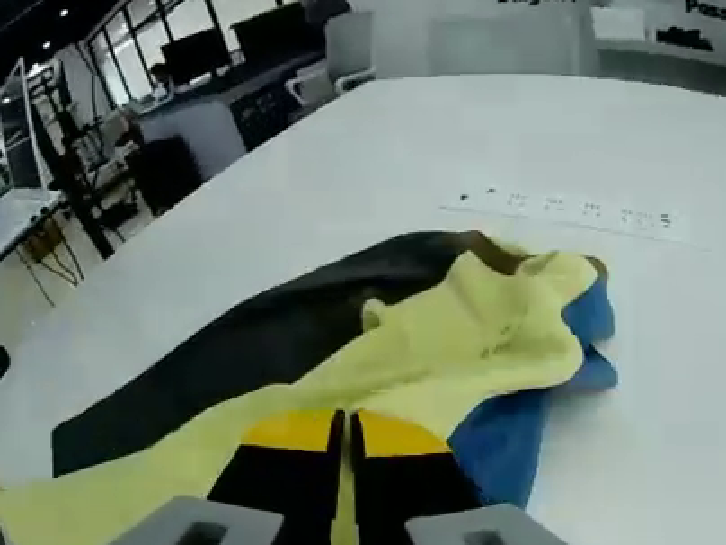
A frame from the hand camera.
Need the farther of the spot at column 590, row 493 and the spot at column 117, row 45 from the camera.
[A] the spot at column 117, row 45
[B] the spot at column 590, row 493
[A] the spot at column 117, row 45
Say the depth of the spot at column 405, row 238.
[A] 77.9 inches
[B] 24.1 inches
[C] 43.3 inches
[D] 13.4 inches
[D] 13.4 inches
Determine whether the spot at column 146, row 40 is located at a distance greater than 100 inches from the camera.
[A] No
[B] Yes
[B] Yes
Let me know the depth of the spot at column 595, row 205.
[A] 13.6 inches
[B] 6.2 inches
[A] 13.6 inches
